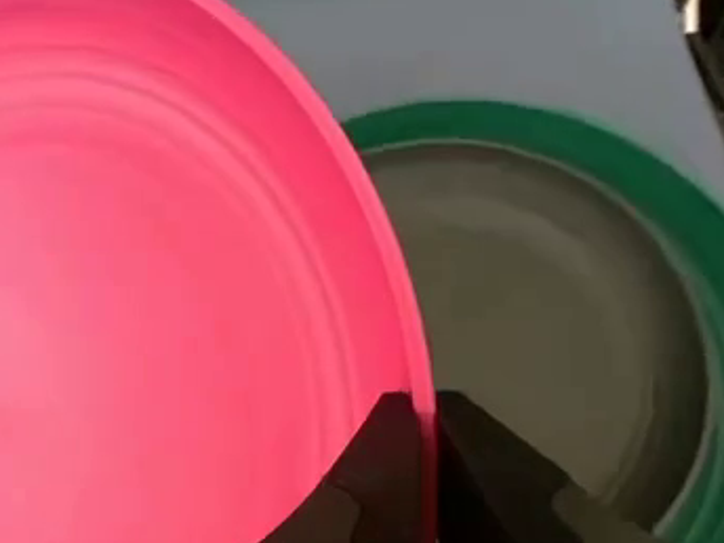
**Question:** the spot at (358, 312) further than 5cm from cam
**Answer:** Yes.

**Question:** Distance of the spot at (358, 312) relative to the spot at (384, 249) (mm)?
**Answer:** 15

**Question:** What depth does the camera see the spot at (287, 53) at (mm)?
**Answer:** 358

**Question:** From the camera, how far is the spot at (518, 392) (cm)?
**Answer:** 26.2

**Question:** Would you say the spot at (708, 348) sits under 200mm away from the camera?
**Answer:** No.

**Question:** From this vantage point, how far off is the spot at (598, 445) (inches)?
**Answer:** 9.9

